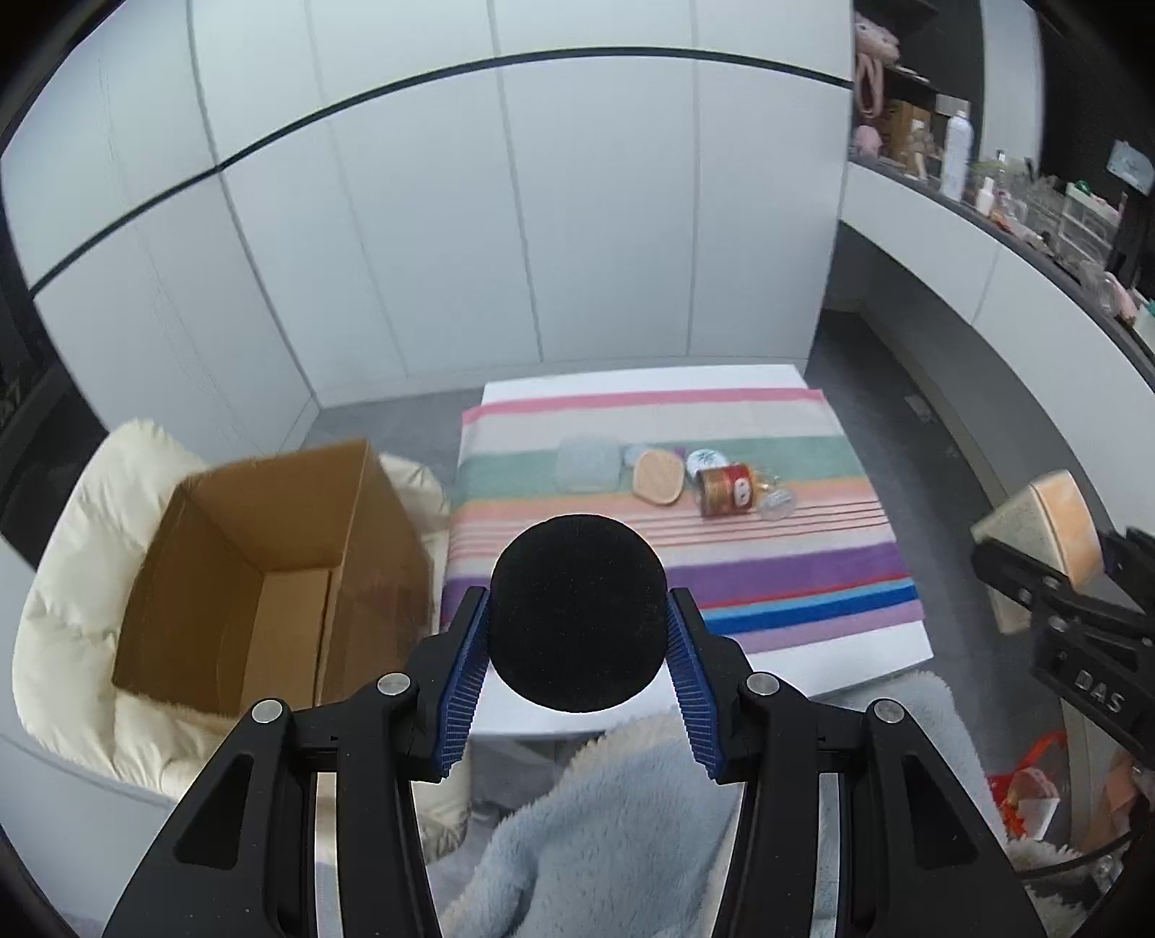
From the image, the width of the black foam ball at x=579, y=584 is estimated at 5 cm.
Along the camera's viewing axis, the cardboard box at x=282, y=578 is 54 cm out.
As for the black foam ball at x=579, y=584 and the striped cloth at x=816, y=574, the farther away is the striped cloth.
